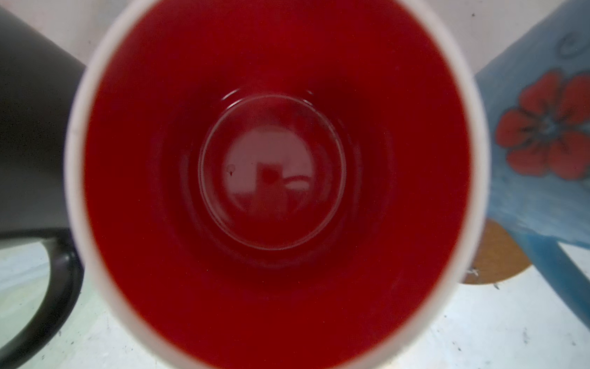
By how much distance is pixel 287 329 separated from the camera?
63 mm

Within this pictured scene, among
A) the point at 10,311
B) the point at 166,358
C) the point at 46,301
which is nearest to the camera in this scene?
the point at 166,358

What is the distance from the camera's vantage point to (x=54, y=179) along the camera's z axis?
71mm

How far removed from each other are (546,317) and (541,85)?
0.501 feet

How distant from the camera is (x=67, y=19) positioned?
0.137 meters

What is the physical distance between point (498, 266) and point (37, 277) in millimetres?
265

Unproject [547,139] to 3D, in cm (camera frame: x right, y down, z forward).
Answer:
(6.5, -1.1, 6.8)

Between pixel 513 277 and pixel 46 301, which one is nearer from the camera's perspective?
pixel 46 301

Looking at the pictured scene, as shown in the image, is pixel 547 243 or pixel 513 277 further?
pixel 513 277

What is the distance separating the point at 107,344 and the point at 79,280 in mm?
48

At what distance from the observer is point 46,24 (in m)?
0.136

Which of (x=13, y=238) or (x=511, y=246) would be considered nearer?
(x=13, y=238)

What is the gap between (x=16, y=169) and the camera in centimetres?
5.8

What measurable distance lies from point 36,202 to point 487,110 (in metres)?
0.153

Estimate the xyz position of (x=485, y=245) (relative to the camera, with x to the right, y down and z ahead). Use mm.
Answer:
(105, 31, 146)

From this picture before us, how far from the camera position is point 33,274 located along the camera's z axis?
0.426 feet

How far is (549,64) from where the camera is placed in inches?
2.61

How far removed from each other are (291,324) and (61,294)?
0.385 feet

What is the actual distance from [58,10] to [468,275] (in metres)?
0.298

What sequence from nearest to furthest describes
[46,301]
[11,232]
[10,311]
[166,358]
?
[166,358]
[11,232]
[46,301]
[10,311]

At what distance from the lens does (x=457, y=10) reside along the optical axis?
0.162m

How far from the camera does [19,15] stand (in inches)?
5.28

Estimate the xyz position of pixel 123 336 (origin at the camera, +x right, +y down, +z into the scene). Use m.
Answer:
(-0.100, 0.083, 0.134)
